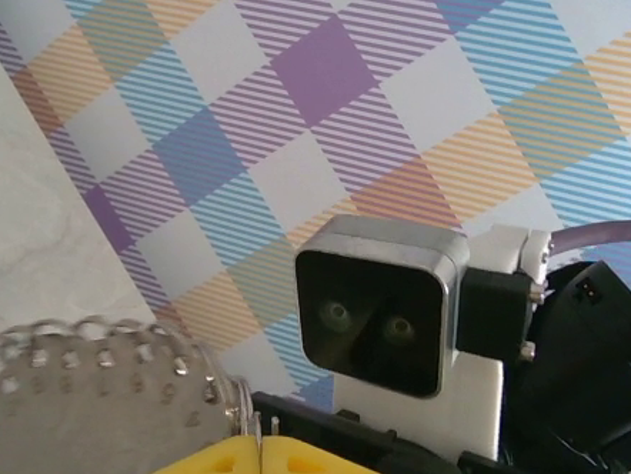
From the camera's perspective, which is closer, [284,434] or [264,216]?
[284,434]

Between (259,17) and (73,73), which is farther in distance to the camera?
(73,73)

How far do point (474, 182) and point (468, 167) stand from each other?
1.6 centimetres

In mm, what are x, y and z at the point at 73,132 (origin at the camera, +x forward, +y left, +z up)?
(684, 306, 133)

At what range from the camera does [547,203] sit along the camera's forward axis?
0.612 meters

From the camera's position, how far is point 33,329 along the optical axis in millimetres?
453

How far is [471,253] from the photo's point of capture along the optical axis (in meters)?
0.152

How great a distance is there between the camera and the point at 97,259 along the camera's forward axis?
1.915 ft

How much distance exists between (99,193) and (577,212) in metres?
0.552

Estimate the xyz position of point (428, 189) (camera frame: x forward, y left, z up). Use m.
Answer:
(0.630, -0.122, 0.052)

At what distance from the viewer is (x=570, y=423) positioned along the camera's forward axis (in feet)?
0.681

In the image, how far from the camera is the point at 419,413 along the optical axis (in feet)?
0.555

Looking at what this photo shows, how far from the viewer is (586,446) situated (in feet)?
0.683

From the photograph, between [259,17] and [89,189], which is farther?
[89,189]

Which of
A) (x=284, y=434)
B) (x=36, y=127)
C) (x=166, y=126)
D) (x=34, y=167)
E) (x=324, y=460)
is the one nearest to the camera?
(x=324, y=460)

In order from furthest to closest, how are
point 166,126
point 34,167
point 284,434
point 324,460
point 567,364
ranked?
point 166,126, point 34,167, point 567,364, point 284,434, point 324,460

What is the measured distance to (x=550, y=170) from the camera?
60.6 cm

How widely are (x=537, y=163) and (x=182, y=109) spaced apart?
0.397 metres

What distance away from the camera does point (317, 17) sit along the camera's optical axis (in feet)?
2.020

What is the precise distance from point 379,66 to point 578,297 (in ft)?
1.482

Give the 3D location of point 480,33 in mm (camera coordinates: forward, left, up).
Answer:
(593, -166, 206)

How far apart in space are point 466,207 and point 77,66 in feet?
1.607

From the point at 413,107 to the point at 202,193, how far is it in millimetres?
261
